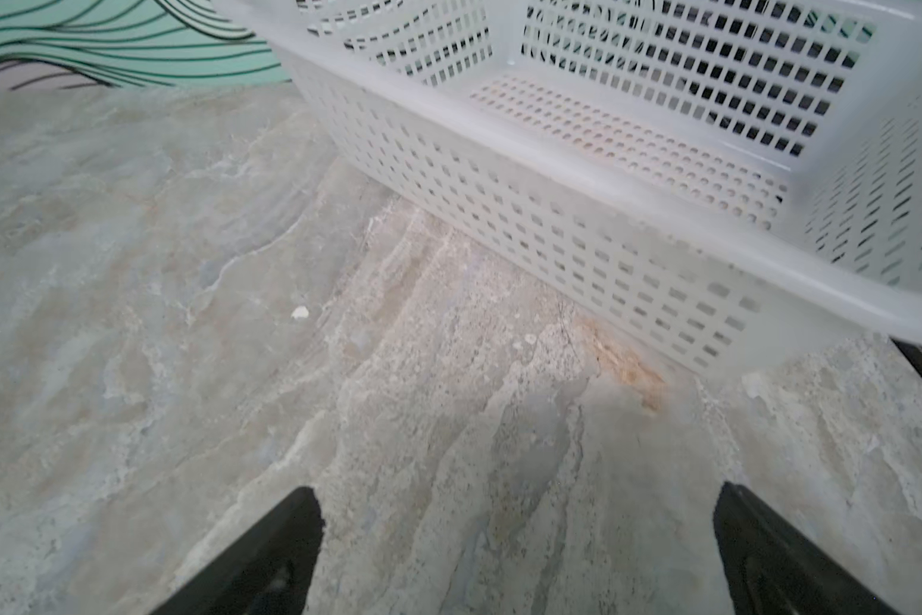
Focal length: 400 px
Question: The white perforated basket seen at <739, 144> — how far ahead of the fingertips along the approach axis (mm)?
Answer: 246 mm.

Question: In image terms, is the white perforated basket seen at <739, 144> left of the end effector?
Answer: No.

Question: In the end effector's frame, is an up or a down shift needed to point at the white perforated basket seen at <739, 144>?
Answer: Up.

